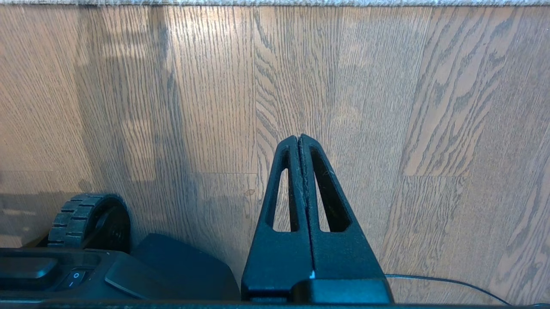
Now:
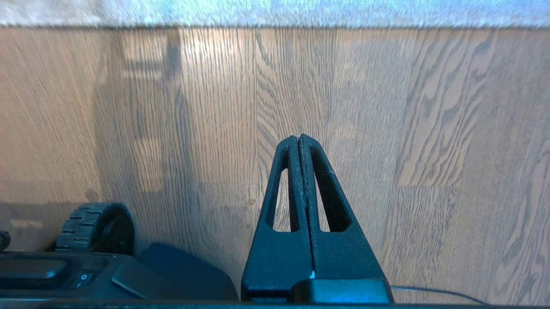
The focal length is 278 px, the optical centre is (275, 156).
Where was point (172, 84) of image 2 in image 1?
[164, 68]
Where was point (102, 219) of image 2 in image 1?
[95, 212]
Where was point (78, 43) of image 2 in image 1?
[58, 22]
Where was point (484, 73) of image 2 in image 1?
[502, 56]
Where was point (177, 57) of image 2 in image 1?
[168, 39]
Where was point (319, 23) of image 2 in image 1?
[324, 0]
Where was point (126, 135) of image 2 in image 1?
[117, 123]
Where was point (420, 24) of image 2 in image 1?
[435, 1]
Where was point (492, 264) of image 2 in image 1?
[495, 253]
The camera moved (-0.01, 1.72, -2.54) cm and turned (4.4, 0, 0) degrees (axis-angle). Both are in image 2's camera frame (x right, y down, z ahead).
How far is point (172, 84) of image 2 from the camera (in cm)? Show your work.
In image 1: (164, 68)
Lens distortion: small
Without the rotation = (164, 68) rotated by (-4.4, 0, 0) degrees = (166, 91)
Parallax in y = 91 − 84 = 7 px, too small to triangulate
Depth ≈ 46.3 cm
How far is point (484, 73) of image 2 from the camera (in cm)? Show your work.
In image 1: (502, 56)
Lens distortion: small
Without the rotation = (502, 56) rotated by (-4.4, 0, 0) degrees = (497, 80)
Parallax in x = 497 − 484 = 13 px
Pixels from centre = 497 − 275 = 222 px
Depth = (focal length × move right − pixels from centre × move ahead) / parallax = (278 × (-0.01) − 222 × (-2.54)) / 13 = (-2.78 − (-563.88)) / 13 = 561.1 / 13 = 43.2 cm
